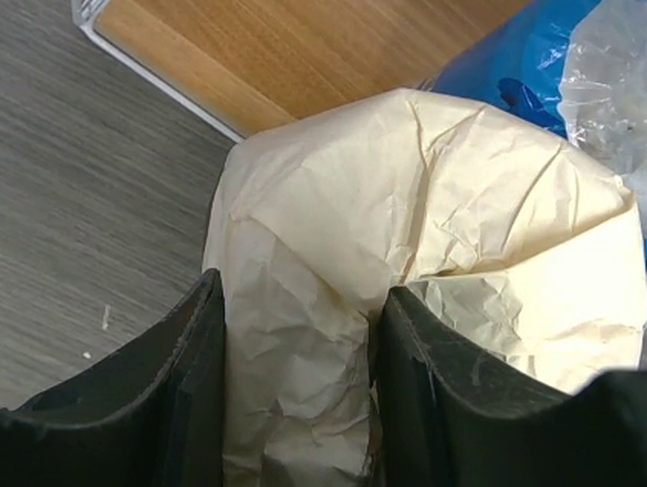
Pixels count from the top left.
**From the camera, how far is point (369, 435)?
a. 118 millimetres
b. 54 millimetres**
a.

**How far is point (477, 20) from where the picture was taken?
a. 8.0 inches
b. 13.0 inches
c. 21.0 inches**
b.

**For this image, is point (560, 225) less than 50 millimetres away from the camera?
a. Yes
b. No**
b.

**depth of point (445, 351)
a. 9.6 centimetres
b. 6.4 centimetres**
a.

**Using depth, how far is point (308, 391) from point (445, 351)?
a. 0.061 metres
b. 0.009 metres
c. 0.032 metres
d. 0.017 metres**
c.

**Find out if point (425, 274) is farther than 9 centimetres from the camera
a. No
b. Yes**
b.

